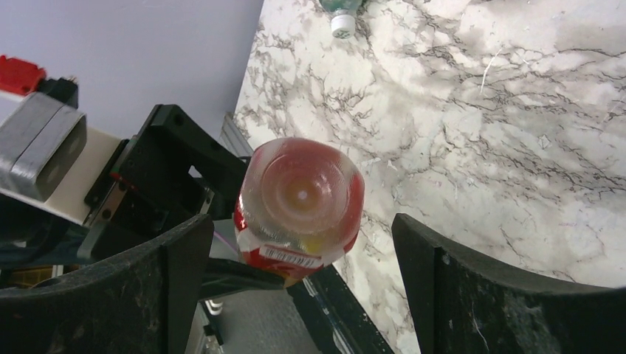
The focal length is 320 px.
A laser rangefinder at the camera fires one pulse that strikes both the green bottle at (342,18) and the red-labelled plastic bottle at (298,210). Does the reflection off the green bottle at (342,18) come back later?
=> Yes
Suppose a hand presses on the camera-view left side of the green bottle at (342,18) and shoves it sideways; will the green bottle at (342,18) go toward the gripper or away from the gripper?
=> Away from the gripper
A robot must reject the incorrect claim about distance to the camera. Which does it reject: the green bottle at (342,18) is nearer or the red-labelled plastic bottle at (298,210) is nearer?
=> The green bottle is nearer
